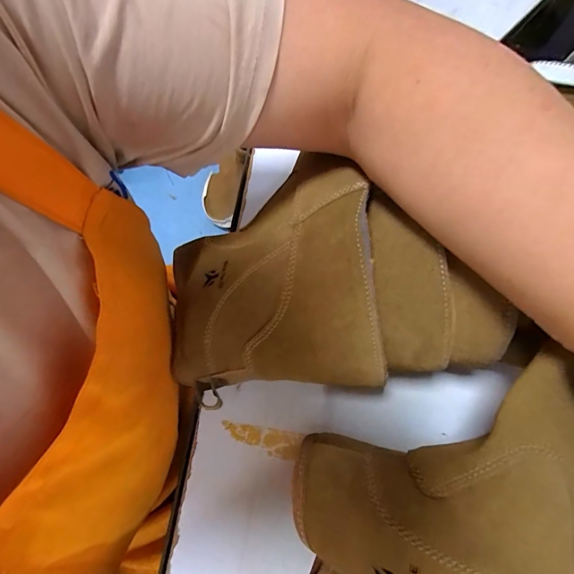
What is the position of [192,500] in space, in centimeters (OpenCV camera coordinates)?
(-7.3, 16.4, 27.6)

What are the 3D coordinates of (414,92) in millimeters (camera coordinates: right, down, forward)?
(57, -87, 162)

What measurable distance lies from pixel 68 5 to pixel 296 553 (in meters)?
0.343

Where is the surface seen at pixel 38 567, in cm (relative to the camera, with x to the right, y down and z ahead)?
(-13.2, 14.9, 19.2)

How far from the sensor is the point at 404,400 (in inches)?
11.63

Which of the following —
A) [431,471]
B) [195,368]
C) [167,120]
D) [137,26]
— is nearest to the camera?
[137,26]

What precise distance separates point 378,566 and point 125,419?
15.3cm

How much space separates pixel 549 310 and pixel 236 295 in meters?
0.168

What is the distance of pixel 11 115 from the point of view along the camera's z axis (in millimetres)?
155

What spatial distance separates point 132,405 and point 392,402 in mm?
197

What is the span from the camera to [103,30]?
0.494ft

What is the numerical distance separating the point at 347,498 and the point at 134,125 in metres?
0.221

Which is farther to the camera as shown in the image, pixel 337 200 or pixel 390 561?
pixel 337 200

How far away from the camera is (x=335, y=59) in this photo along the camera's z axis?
0.172 m

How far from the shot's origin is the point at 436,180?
16.2cm

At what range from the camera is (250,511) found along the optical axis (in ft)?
0.890

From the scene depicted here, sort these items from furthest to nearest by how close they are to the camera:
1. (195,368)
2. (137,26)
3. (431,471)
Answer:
1. (195,368)
2. (431,471)
3. (137,26)

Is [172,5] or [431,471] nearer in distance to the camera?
[172,5]

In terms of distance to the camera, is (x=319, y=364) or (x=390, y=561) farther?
(x=319, y=364)

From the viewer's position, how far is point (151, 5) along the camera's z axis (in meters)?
0.153

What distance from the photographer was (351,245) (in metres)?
0.202

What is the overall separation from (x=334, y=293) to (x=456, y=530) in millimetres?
131

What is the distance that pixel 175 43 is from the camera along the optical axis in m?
0.157
